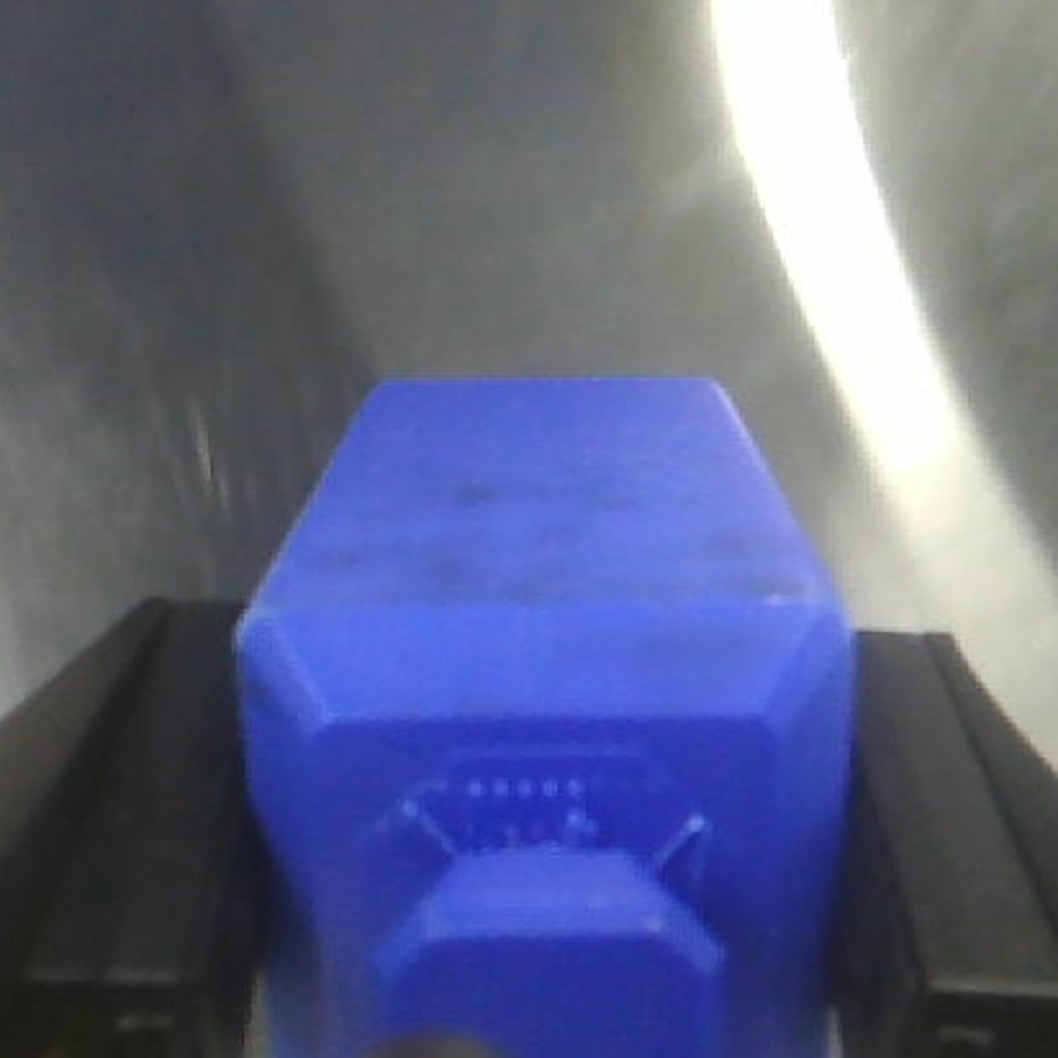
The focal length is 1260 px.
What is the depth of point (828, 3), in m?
0.336
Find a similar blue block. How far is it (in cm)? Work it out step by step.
Position in the image: (548, 638)
Edges: (247, 743), (848, 743)
Apparent size = 848 − 247 = 601 px
Real size ≈ 4.1 cm
Distance = focal length × real size / apparent size = 1260 × 4.1 / 601 = 8.6 cm
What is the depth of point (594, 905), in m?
0.079
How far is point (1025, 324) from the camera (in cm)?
31.7
